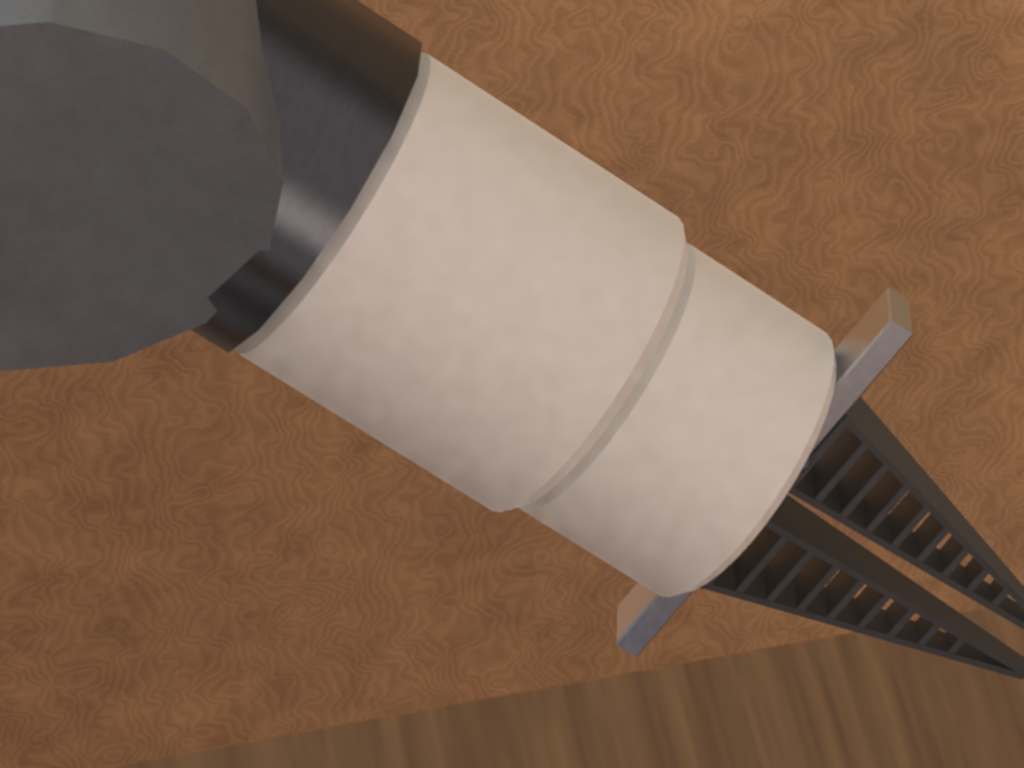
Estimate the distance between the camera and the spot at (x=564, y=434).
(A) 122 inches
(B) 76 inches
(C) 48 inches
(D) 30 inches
(D)
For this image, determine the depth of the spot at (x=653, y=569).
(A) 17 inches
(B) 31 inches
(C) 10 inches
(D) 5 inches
(B)
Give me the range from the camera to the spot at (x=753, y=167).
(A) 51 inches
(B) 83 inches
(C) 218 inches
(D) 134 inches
(A)
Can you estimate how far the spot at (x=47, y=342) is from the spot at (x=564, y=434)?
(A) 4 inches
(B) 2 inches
(A)
